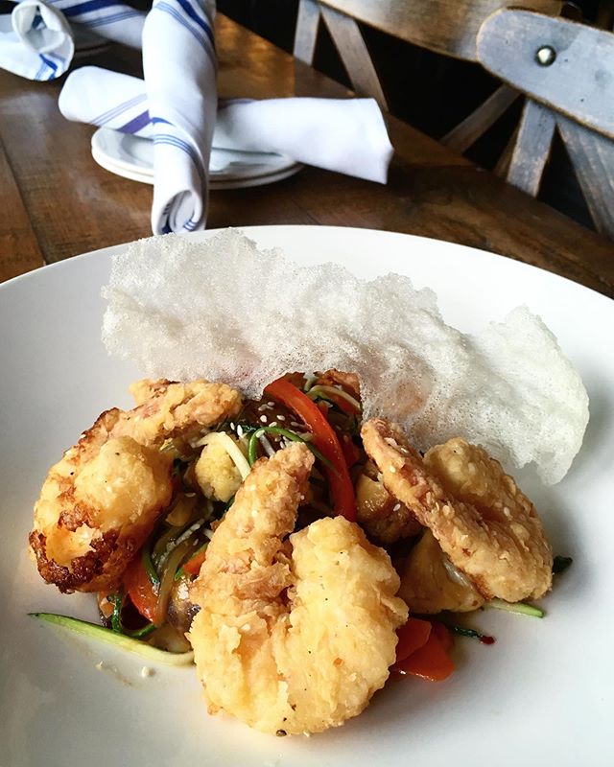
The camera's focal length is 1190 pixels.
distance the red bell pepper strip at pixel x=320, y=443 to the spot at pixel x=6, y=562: 11 centimetres
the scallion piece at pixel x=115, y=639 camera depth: 37 centimetres
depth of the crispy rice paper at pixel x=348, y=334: 41 centimetres
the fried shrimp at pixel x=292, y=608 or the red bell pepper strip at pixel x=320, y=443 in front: the fried shrimp
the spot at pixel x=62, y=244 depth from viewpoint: 53 centimetres
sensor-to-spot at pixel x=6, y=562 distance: 38 centimetres
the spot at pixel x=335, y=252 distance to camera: 50 centimetres
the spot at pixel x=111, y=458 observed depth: 37 centimetres
